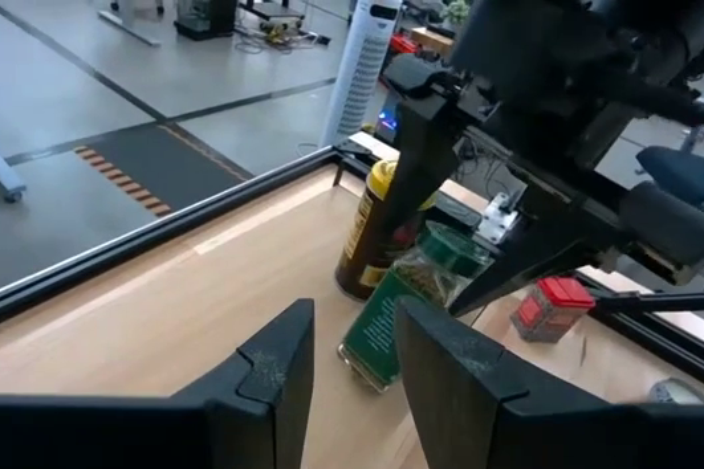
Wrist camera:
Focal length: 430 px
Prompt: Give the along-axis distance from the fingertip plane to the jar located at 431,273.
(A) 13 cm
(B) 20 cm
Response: (A)

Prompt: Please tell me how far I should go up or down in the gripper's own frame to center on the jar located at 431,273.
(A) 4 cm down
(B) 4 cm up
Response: (A)

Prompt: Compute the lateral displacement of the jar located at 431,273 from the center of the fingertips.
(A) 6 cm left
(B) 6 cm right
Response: (B)

